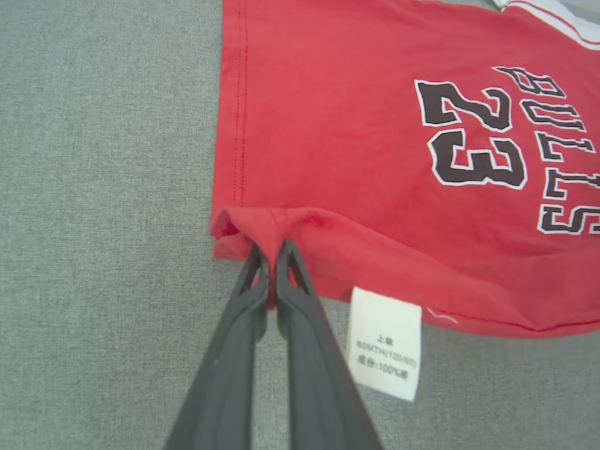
depth of the spot at (234,48) (centimetres)	20.7
the spot at (477,24) distance from lens (centimetres)	27.5
Euclidean distance the spot at (585,130) to the spot at (144,307) (centimetres)	35.5
range to the spot at (27,180) (centimetres)	15.9
estimated depth of the spot at (585,130) (centimetres)	26.0
the spot at (144,307) camera range (centimetres)	15.8
the spot at (167,265) depth (centimetres)	16.4
distance from the spot at (477,24) to the spot at (234,48) (centimetres)	22.2
